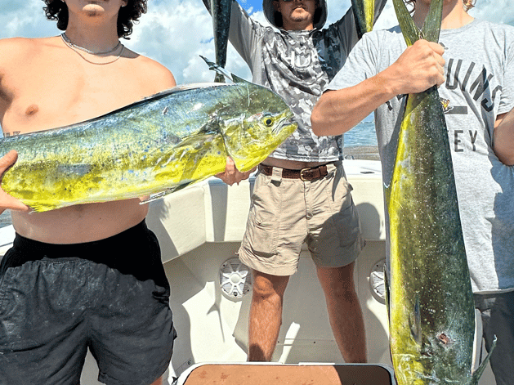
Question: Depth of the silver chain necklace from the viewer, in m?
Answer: 1.48

